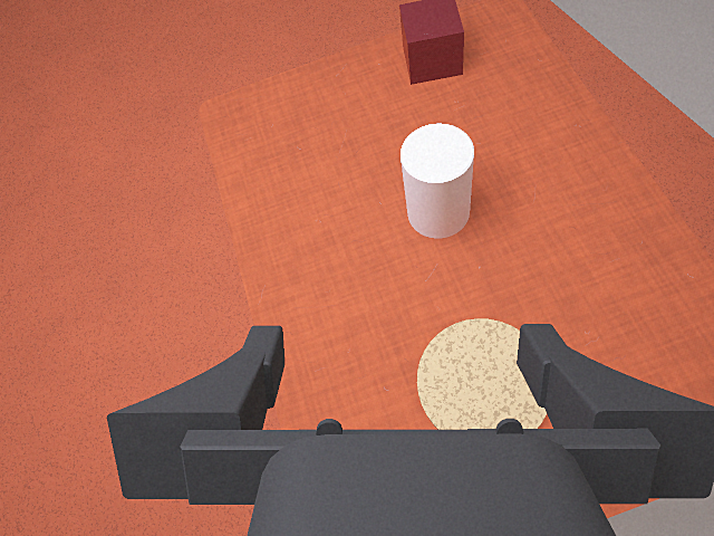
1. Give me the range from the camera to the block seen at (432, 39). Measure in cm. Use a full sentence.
The block seen at (432, 39) sits 47.0 centimeters from the camera.
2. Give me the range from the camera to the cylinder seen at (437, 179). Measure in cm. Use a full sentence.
The cylinder seen at (437, 179) sits 36.9 centimeters from the camera.
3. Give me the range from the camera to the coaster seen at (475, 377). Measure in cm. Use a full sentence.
The coaster seen at (475, 377) sits 38.4 centimeters from the camera.
